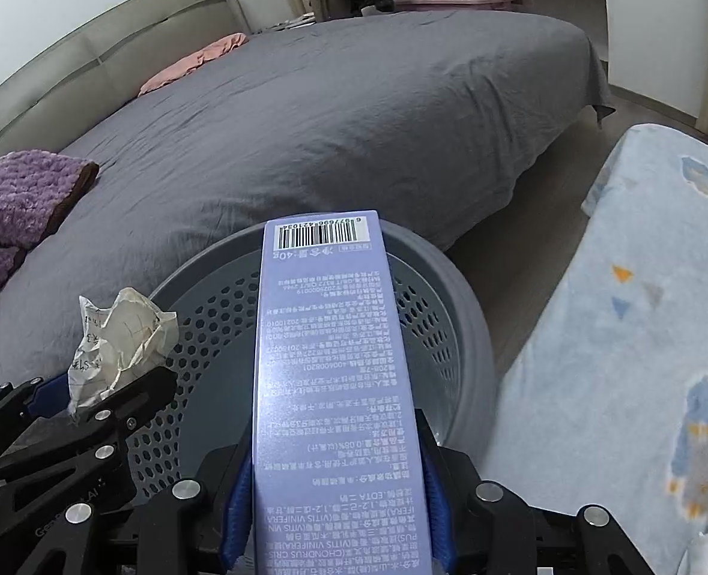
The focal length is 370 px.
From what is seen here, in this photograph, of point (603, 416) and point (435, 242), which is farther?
point (435, 242)

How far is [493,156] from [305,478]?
0.631 metres

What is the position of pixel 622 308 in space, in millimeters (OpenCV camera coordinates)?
(166, 6, 184)

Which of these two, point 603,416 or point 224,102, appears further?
point 224,102

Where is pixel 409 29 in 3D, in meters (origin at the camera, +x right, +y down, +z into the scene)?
(0.148, -0.676, 0.778)

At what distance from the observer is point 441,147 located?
496 mm

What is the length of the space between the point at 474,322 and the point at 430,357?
0.100m

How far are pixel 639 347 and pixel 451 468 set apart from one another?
0.540 ft

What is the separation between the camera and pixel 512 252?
2.849 ft

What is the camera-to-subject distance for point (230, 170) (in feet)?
1.243

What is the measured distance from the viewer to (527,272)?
2.694ft

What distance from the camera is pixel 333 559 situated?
6.8 cm

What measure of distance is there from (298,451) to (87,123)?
2301mm

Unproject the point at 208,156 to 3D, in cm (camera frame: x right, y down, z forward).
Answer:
(-17.8, -16.9, 41.7)

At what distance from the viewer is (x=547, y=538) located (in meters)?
0.058

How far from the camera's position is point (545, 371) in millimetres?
172

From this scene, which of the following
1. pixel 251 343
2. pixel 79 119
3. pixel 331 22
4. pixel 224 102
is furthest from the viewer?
pixel 79 119

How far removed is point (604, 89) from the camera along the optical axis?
80.0cm

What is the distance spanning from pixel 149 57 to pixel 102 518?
236.3 cm

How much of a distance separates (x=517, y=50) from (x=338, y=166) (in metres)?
0.512

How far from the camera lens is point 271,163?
38.0cm

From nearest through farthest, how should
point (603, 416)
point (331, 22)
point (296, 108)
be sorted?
point (603, 416) < point (296, 108) < point (331, 22)

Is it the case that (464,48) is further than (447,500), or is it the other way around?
(464,48)
